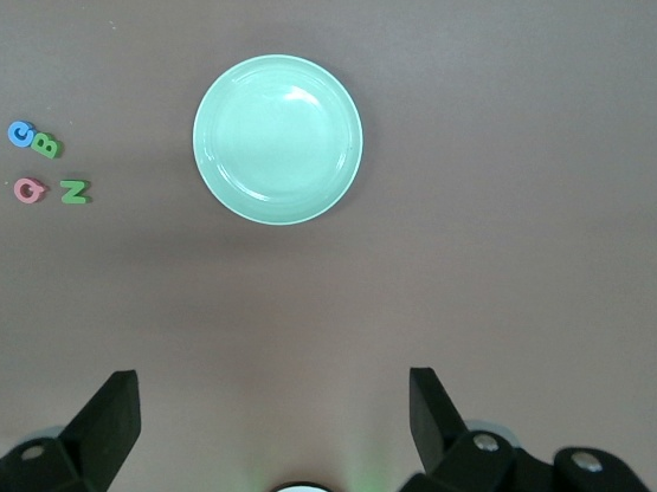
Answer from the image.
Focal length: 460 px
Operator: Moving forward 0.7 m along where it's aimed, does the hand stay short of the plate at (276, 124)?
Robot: Nope.
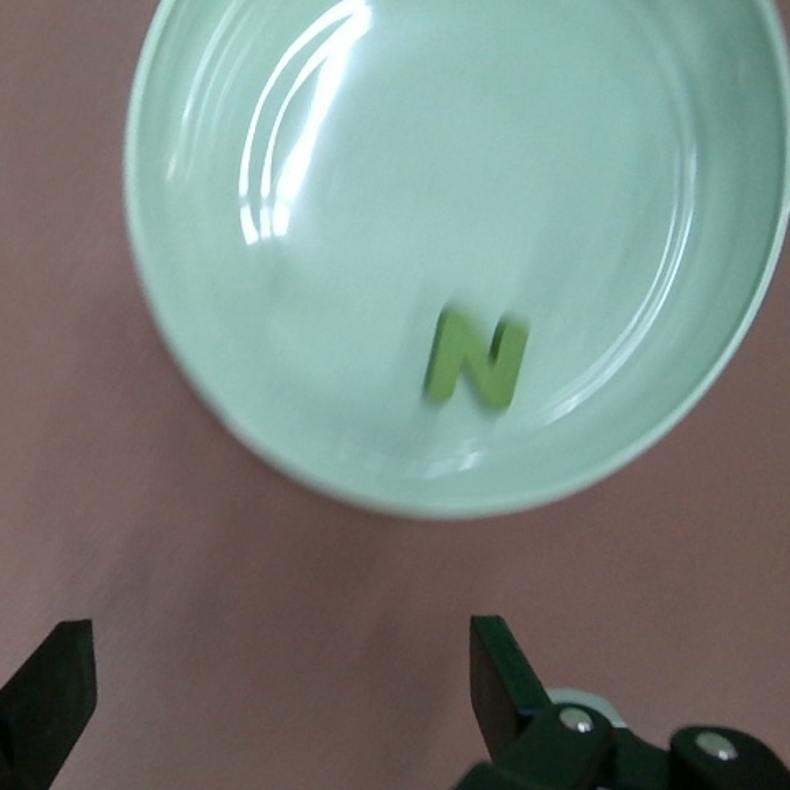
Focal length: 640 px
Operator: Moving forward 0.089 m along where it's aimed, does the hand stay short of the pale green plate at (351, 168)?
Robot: Nope.
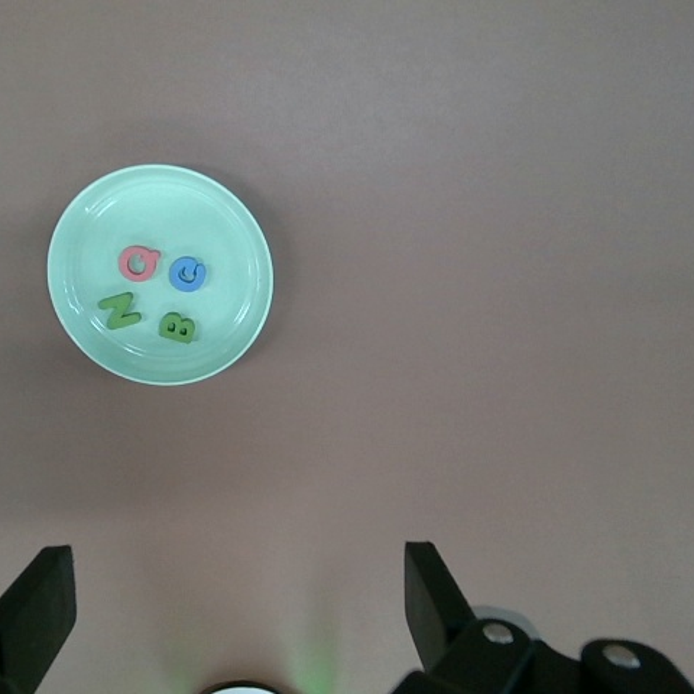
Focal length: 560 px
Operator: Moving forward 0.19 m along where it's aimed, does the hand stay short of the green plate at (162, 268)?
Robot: Yep.
